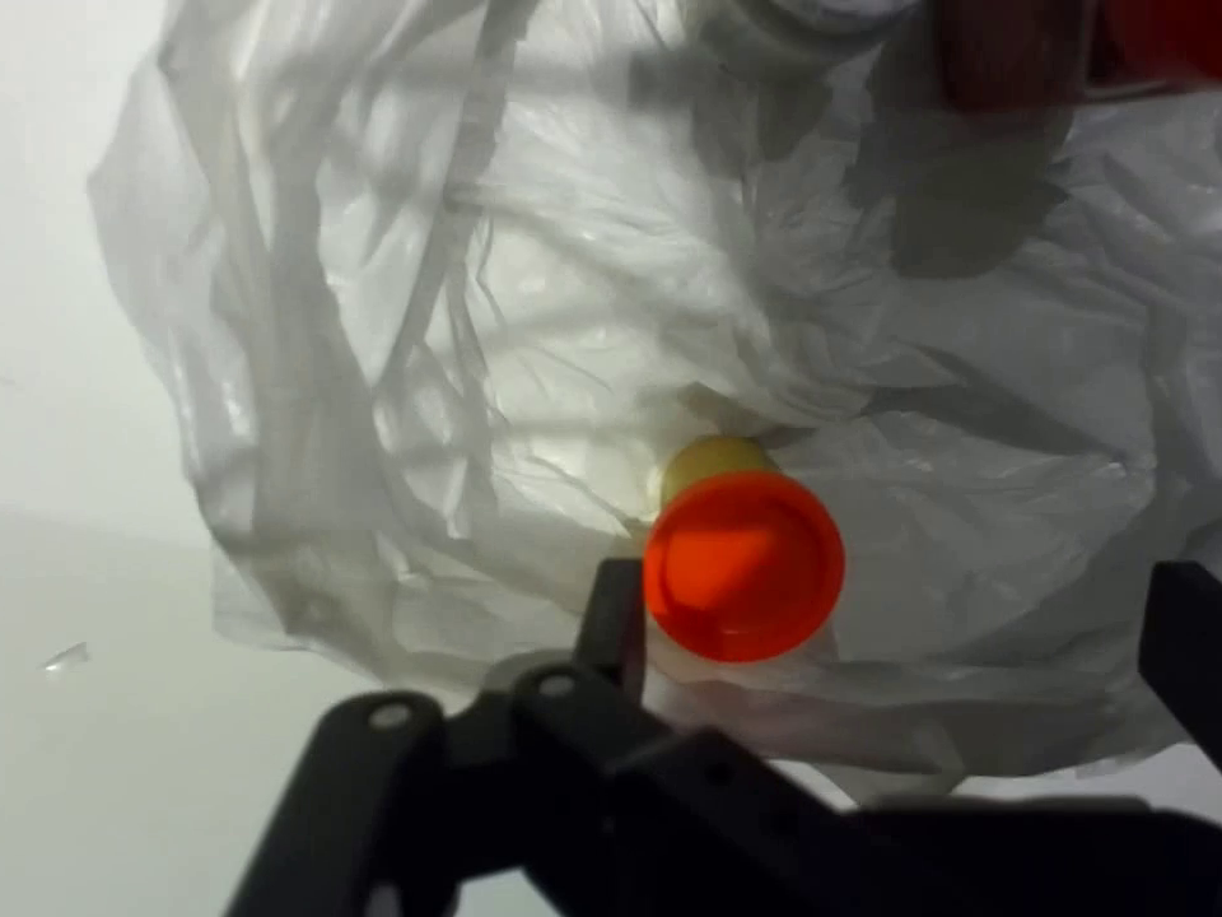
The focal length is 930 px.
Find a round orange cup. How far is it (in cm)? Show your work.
Location: (744, 552)
Edge pixels: (719, 661), (770, 463)
Apparent size = √((770 − 719)² + (661 − 463)²) = 204 px
Physical size ≈ 5.3 cm
Depth = focal length × physical size / apparent size = 930 × 5.3 / 204 = 24.2 cm
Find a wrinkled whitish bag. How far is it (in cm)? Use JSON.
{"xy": [1110, 339], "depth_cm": 25.9}
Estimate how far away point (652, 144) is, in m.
0.23
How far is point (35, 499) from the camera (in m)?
0.26
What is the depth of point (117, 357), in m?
0.25
